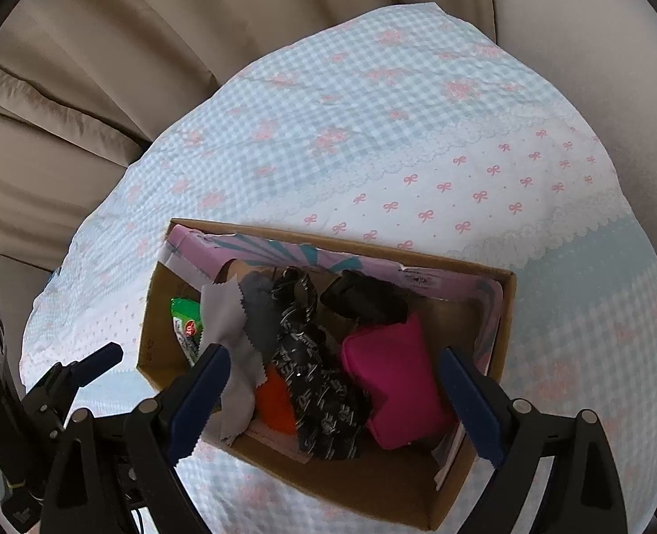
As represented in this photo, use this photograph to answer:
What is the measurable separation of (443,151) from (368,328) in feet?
0.690

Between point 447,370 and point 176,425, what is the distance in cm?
10.4

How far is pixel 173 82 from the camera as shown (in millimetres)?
491

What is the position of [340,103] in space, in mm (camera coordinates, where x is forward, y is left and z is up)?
(340, -16, 231)

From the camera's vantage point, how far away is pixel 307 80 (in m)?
0.363

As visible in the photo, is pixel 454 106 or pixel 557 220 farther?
pixel 454 106

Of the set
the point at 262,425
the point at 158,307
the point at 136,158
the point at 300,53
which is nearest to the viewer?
the point at 262,425

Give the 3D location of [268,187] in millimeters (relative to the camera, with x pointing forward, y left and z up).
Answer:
(347, 79, 105)

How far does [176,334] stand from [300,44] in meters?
0.493

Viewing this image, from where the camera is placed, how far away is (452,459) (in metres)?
0.119

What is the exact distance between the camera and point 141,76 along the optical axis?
16.40 inches

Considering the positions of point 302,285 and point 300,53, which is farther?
point 300,53

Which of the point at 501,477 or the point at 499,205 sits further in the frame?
the point at 499,205

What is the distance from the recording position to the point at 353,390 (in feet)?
0.551

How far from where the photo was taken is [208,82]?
570mm

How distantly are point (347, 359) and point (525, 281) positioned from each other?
0.559 feet

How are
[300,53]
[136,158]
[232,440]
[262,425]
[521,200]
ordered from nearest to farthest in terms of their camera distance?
[232,440] < [262,425] < [521,200] < [300,53] < [136,158]

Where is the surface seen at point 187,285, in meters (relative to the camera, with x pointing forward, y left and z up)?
(0.284, 0.160, -0.020)

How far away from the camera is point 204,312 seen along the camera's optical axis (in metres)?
0.226

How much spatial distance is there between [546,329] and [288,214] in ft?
0.983

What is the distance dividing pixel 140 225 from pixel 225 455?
0.463m

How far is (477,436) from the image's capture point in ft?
0.228

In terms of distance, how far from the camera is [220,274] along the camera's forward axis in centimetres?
32.5
